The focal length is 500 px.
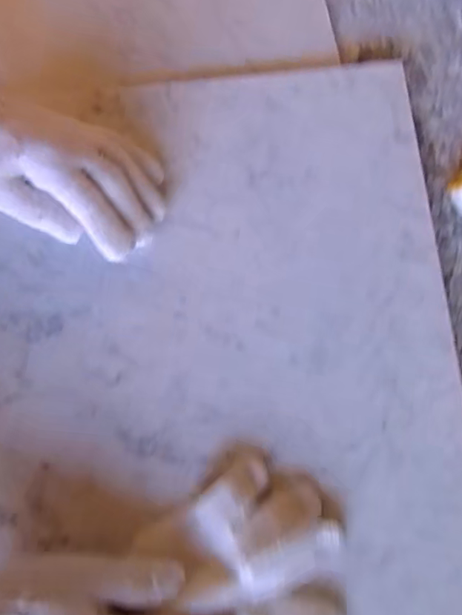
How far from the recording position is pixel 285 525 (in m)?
0.36

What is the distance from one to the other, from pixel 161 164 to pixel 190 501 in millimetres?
243

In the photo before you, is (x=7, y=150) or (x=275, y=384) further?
(x=275, y=384)

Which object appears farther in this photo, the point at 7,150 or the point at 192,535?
the point at 192,535

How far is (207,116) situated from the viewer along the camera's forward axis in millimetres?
382

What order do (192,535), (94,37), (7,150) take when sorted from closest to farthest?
(7,150) → (192,535) → (94,37)

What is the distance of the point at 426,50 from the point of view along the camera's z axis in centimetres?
41.3

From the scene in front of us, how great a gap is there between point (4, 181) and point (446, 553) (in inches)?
15.37

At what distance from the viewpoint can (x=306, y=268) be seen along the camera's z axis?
37.9 cm

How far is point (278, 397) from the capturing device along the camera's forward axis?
0.38m

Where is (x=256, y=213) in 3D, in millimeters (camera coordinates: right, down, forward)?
(19, -76, 384)

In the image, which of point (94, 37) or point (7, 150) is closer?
point (7, 150)

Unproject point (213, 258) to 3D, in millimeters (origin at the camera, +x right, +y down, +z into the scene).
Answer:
(-13, -40, 379)

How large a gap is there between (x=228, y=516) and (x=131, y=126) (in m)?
0.29

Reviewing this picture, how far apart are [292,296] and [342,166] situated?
0.11 meters

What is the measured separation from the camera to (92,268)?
37.5 cm

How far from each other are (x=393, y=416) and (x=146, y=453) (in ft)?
0.59

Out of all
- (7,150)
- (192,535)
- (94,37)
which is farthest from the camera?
(94,37)

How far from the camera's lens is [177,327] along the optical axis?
0.38 meters

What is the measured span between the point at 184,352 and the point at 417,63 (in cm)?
31.4

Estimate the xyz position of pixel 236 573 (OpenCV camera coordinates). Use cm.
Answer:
(0.3, 16.8, 34.8)

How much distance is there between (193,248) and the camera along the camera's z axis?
379mm

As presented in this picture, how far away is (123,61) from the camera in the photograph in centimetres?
39.3
